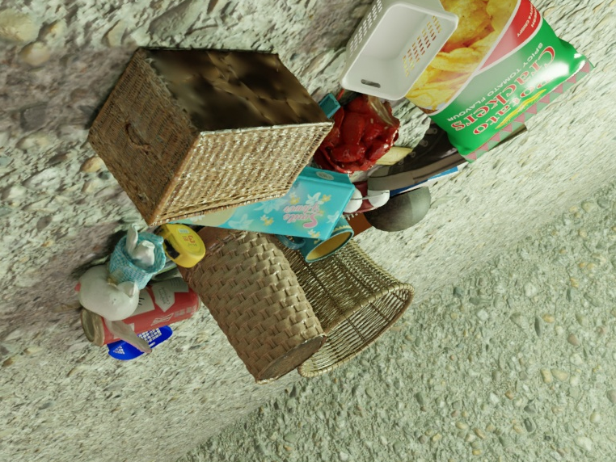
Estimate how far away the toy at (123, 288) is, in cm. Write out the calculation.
Edges: (132, 225), (133, 346)
Real size ≈ 15.3 cm
Apparent size = sqrt((133 - 132)^2 + (346 - 225)^2) = 121 px
Focal length ≈ 740 px
Distance = focal length * real size / apparent size = 740 * 15.3 / 121 = 93.6 cm
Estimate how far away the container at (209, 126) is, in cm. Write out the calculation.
Edges: (89, 132), (328, 132)
Real size ≈ 22.8 cm
Apparent size = 328 - 89 = 239 px
Distance = focal length * real size / apparent size = 740 * 22.8 / 239 = 70.6 cm
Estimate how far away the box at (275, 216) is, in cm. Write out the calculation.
Edges: (174, 220), (326, 238)
Real size ≈ 19.0 cm
Apparent size = sqrt((326 - 174)^2 + (238 - 220)^2) = 153 px
Distance = focal length * real size / apparent size = 740 * 19.0 / 153 = 91.9 cm
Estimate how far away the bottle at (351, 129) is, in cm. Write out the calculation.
Edges: (377, 97), (344, 173)
Real size ≈ 10.6 cm
Apparent size = sqrt((377 - 344)^2 + (173 - 97)^2) = 83 px
Distance = focal length * real size / apparent size = 740 * 10.6 / 83 = 94.5 cm
